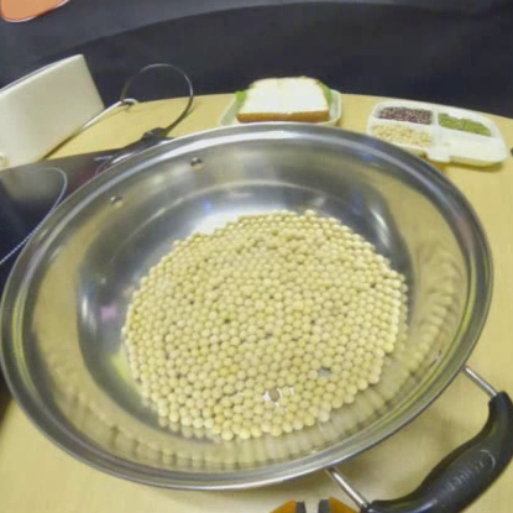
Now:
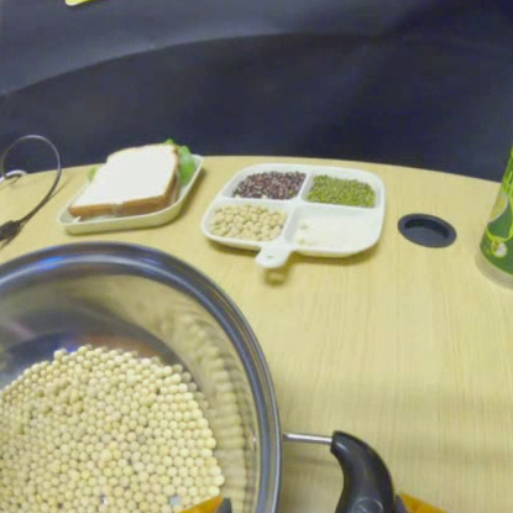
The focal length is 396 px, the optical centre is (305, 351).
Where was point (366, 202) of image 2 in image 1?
[486, 133]
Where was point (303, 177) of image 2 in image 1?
[430, 113]
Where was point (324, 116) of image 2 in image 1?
[427, 72]
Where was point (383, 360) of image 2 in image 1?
out of view
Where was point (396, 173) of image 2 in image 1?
[497, 119]
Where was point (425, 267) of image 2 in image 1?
out of view
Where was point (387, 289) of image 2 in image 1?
out of view
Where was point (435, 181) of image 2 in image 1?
out of view
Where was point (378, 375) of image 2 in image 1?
out of view
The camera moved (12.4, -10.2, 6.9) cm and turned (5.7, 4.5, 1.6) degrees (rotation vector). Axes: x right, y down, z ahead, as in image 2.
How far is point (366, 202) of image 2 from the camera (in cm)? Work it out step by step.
Match in image 1: (486, 133)
Lens distortion: too large to triangulate
Estimated depth: about 35.5 cm
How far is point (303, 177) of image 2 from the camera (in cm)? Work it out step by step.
Match in image 1: (430, 113)
Lens distortion: too large to triangulate
Estimated depth: about 38.6 cm
